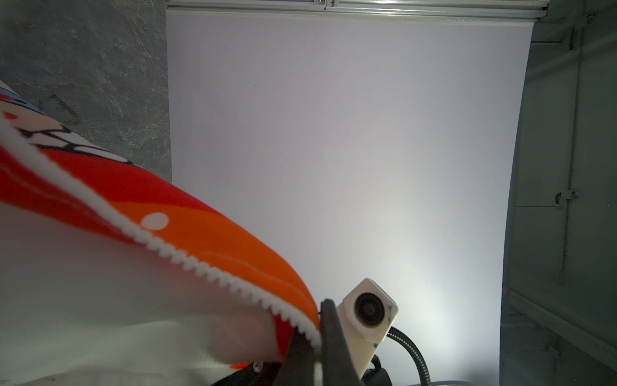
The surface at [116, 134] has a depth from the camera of 36 cm.
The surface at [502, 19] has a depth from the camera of 57 cm.
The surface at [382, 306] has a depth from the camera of 16 cm.
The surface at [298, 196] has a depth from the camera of 60 cm.
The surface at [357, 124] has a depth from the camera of 59 cm.
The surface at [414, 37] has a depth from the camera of 57 cm.
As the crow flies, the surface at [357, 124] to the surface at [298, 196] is 24 cm.
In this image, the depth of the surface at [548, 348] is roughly 198 cm.
